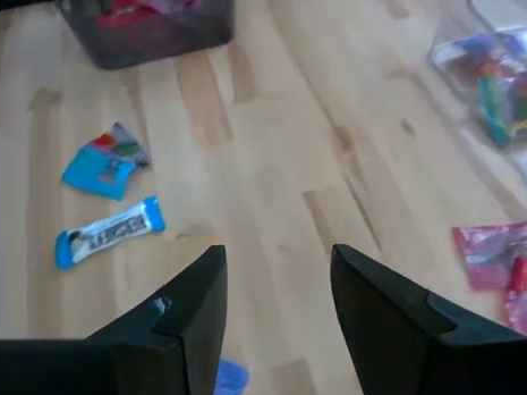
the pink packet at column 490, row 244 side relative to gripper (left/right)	right
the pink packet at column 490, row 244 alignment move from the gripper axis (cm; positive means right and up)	(18.7, -8.5)
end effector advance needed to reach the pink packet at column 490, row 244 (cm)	17.9
